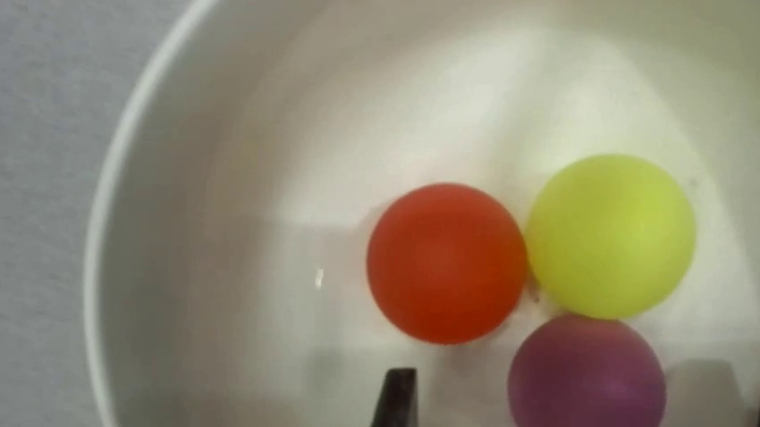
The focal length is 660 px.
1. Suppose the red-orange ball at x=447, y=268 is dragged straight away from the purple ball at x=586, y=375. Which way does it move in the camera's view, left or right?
Left.
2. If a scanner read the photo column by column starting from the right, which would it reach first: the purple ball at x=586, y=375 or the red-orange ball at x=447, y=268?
The purple ball.
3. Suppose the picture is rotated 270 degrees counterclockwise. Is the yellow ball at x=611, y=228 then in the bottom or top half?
Bottom.
